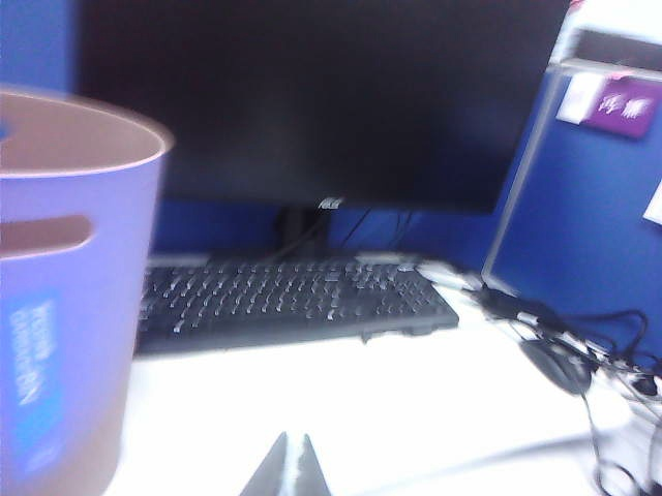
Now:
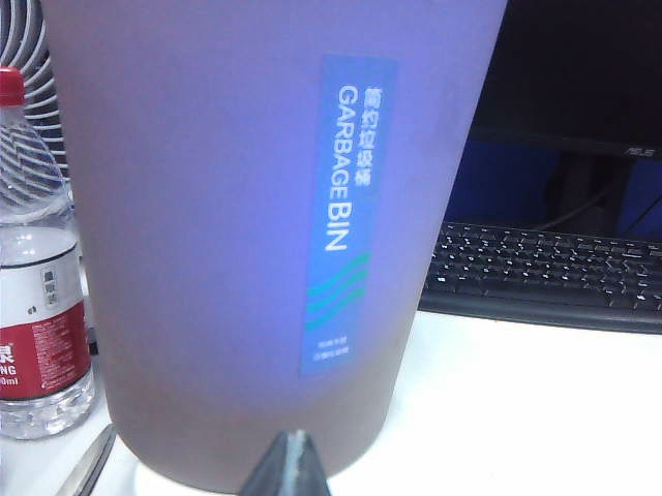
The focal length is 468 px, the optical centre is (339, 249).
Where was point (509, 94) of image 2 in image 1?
[224, 168]
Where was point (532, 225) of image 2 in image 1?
[265, 255]
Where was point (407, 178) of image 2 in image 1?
[81, 342]
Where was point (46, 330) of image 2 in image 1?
out of view
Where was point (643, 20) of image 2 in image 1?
[318, 114]
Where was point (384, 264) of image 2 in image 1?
[75, 394]
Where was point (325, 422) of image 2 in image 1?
out of view
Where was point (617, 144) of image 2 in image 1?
[312, 200]
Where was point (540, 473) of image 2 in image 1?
[231, 484]
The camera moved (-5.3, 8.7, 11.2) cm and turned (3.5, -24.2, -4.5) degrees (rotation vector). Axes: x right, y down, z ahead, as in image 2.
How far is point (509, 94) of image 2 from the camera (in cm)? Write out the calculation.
Same point in image 1: (224, 168)
Lens distortion: small
Corrected for the turn = (224, 168) rotated by (-3.5, 24.2, 4.5) degrees = (430, 197)
Disparity in y = 197 - 94 = 103 px
Pixels from centre = 197 - 249 = -52 px
Depth = (focal length * move down - pixels from centre * move ahead) / disparity = (468 * 8.7 - (-52) * 11.2) / 103 = (4071.6 - (-582.4)) / 103 = 4654 / 103 = 45.2 cm
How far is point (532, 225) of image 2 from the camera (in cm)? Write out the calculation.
Same point in image 1: (265, 255)
Lens distortion: small
Corrected for the turn = (265, 255) rotated by (-3.5, 24.2, 4.5) degrees = (465, 287)
Disparity in x = 465 - 532 = -67 px
Pixels from centre = 465 - 339 = 126 px
Depth = (focal length * move right - pixels from centre * move ahead) / disparity = (468 * (-5.3) - 126 * 11.2) / (-67) = (-2480.4 - 1411.2) / (-67) = -3891.6 / (-67) = 58.1 cm
